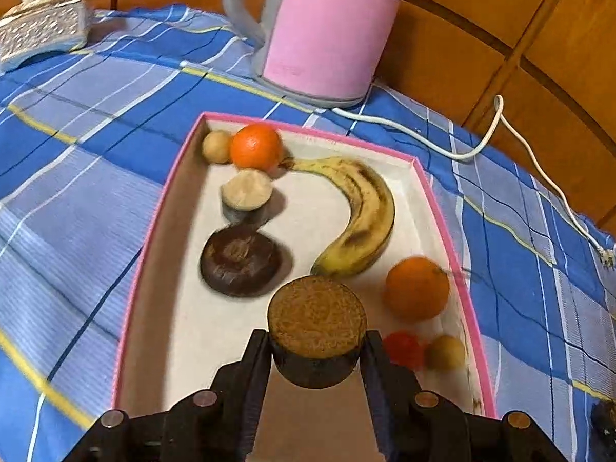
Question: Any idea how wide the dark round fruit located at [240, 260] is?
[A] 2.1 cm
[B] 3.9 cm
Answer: [B] 3.9 cm

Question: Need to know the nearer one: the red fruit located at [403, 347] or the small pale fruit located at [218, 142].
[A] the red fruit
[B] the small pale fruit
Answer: [A] the red fruit

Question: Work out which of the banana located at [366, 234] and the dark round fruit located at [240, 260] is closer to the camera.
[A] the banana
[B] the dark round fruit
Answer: [B] the dark round fruit

